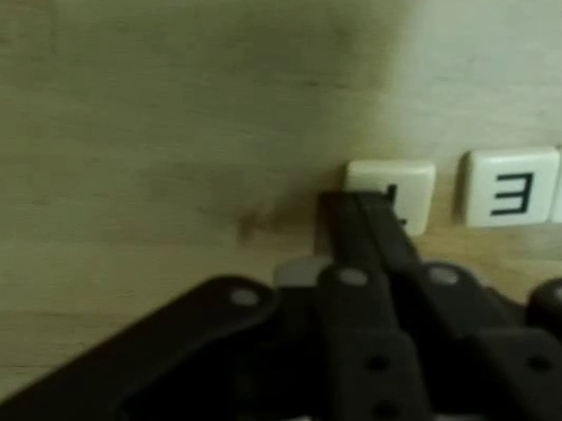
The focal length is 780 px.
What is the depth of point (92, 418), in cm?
9.3
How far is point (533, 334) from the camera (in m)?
0.103
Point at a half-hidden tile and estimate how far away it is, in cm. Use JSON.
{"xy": [410, 184], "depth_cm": 17.1}
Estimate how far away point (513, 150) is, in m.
0.167
